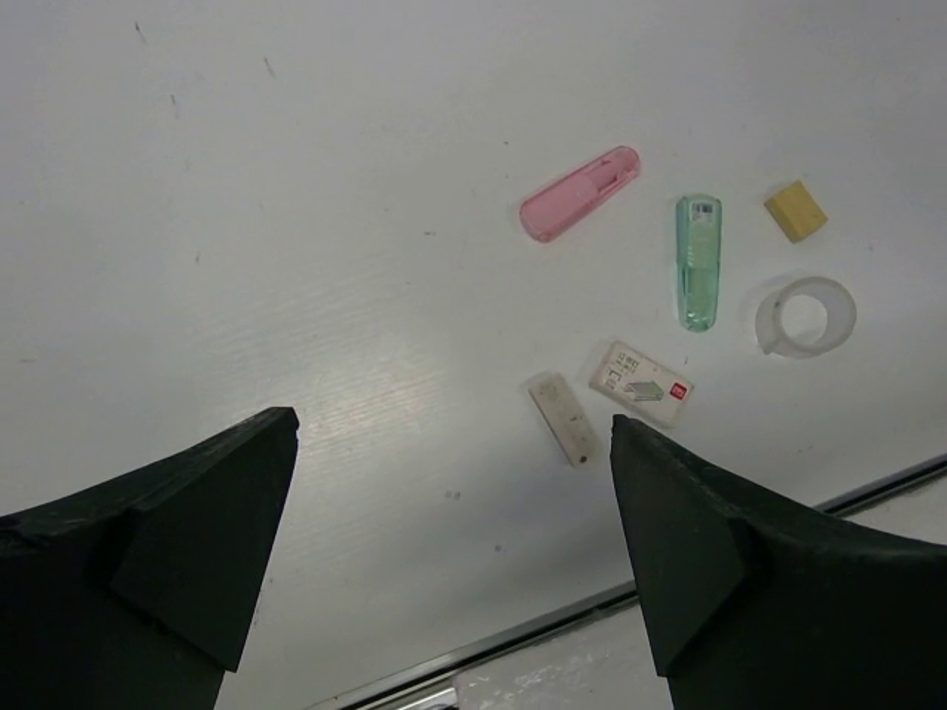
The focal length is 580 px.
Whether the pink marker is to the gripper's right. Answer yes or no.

Yes.

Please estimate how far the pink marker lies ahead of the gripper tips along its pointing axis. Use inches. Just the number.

8.6

